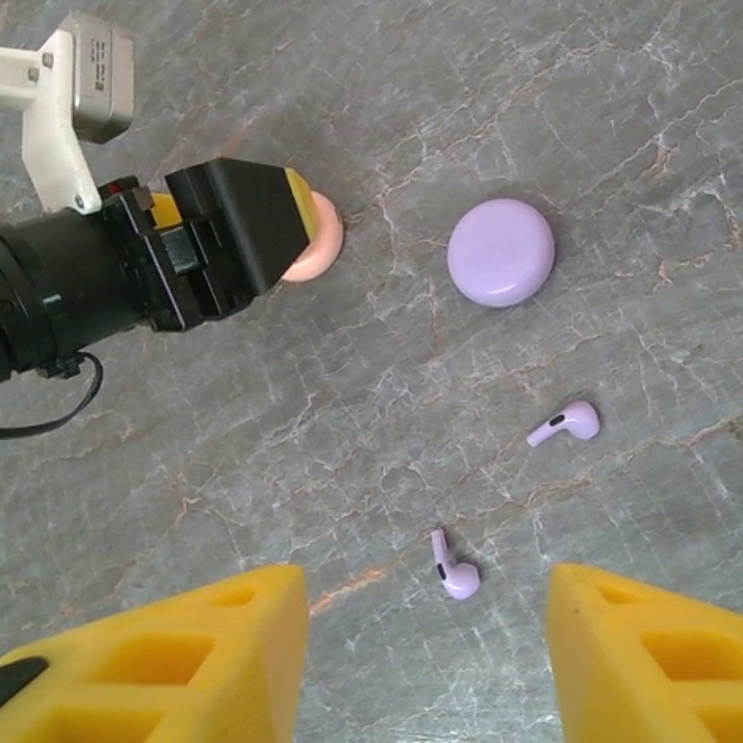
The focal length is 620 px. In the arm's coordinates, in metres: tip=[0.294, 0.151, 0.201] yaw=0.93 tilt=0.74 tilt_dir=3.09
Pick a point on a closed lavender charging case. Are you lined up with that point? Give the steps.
Closed lavender charging case: at (500, 251)
Where the gripper would land if lowered vertically: (628, 498)
Offset right in the picture ≈ -0.046 m
Offset up in the picture ≈ 0.107 m
Picture right, in the arm's axes = (cos(yaw), sin(yaw)) = (cos(0.93), sin(0.93)) = (0.598, 0.802)
Picture up, in the arm's axes = (-sin(yaw), cos(yaw)) = (-0.802, 0.598)
Move = offset right × picture right + offset up × picture up = -0.046 × (0.598, 0.802) + 0.107 × (-0.802, 0.598) = (-0.113, 0.027) m
Target = tip + move = (0.294, 0.151) + (-0.113, 0.027) = (0.181, 0.178) m
Distance to move = √((-0.113)² + 0.027²) = 0.116 m
Lined up (within 0.02 m)? 0.116 ≥ 0.02, so no
